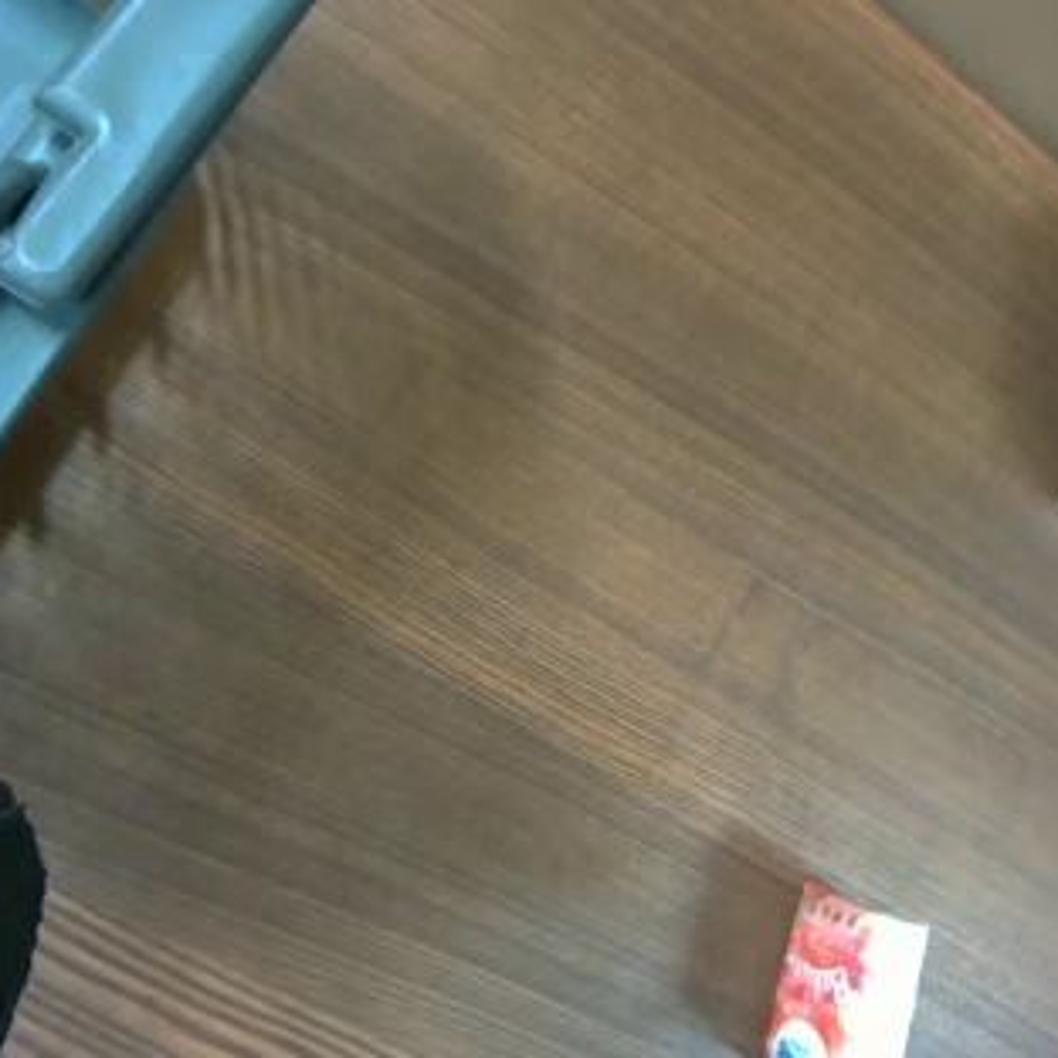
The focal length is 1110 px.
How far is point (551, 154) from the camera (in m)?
0.458
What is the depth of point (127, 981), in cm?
35.7
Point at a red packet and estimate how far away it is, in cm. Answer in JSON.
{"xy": [846, 991], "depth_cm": 41.2}
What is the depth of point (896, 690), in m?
0.484
